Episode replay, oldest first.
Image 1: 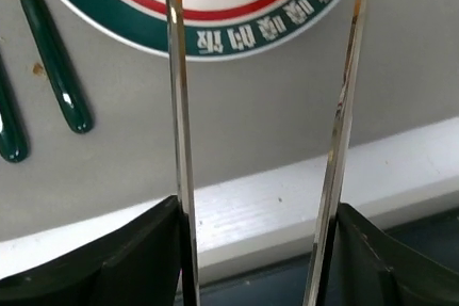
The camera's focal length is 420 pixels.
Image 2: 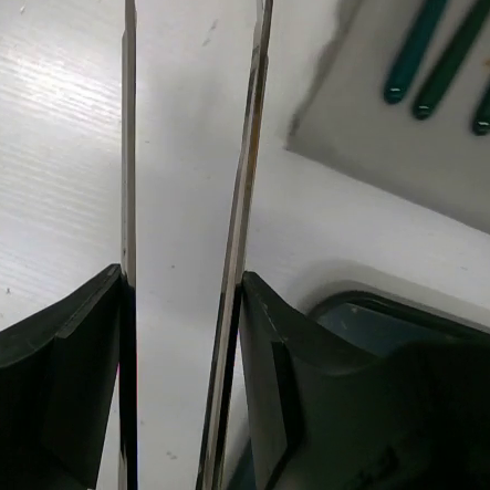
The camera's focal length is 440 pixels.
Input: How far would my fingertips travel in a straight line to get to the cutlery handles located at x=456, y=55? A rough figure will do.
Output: 23 cm
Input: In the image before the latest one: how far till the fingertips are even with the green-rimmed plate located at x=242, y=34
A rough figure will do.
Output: 12 cm
